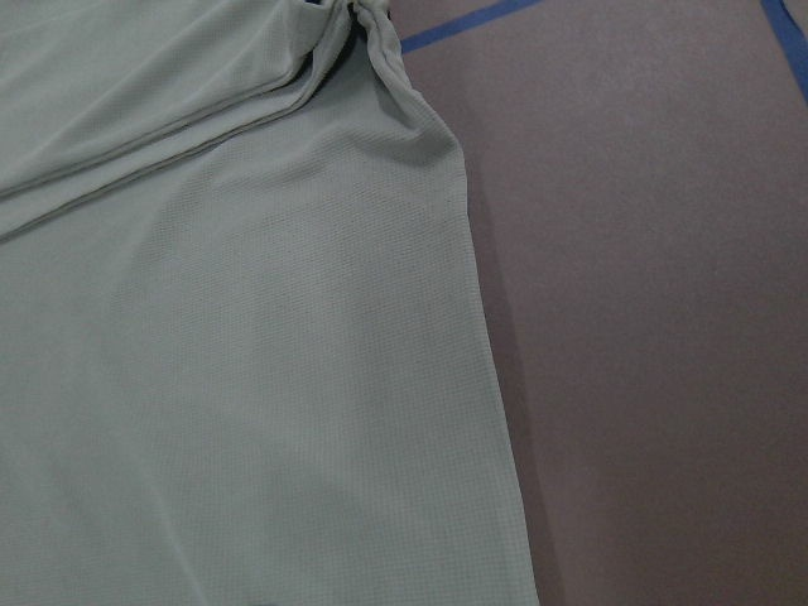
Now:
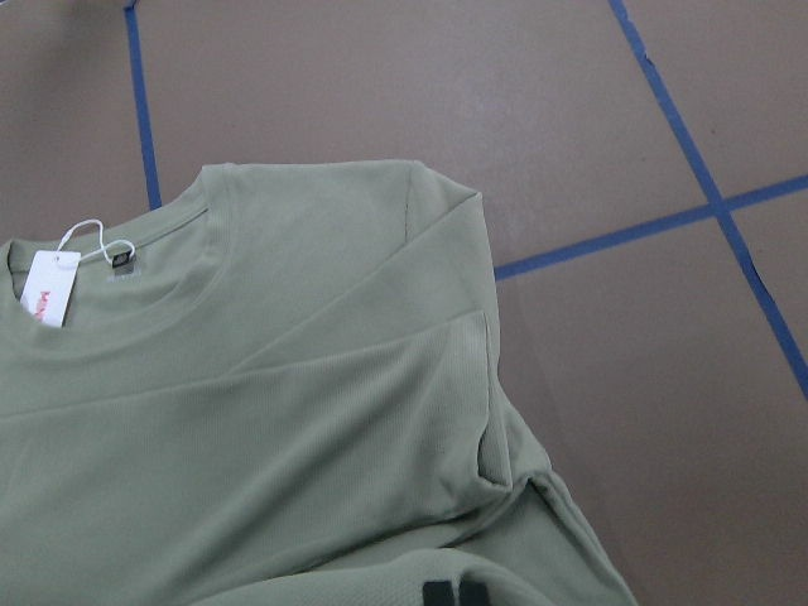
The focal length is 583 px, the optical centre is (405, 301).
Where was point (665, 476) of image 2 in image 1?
[589, 269]
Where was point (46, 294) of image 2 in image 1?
out of view
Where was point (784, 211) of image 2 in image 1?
out of view
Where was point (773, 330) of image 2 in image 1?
[790, 67]
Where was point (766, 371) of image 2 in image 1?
[770, 125]
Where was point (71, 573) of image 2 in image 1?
out of view
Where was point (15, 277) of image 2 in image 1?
out of view
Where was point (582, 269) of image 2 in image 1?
[524, 18]
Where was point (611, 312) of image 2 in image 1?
[553, 66]
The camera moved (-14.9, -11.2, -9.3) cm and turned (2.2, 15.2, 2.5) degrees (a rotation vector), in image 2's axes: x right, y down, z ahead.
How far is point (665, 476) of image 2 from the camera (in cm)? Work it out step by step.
Same point in image 1: (589, 269)
Lens distortion: small
With the camera's turn undone = (589, 269) rotated by (-2.2, -15.2, -2.5) degrees = (427, 288)
Disparity in x = 427 − 665 = -238 px
Pixels from centre = 427 − 405 = 22 px
Depth = (focal length × move right − pixels from centre × move ahead) / disparity = (583 × (-14.9) − 22 × (-9.3)) / (-238) = (-8686.7 − (-204.6)) / (-238) = -8482.1 / (-238) = 35.6 cm
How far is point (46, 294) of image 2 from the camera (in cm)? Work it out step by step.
Same point in image 1: out of view, so can't triangulate
Estimated depth ≈ 44.2 cm
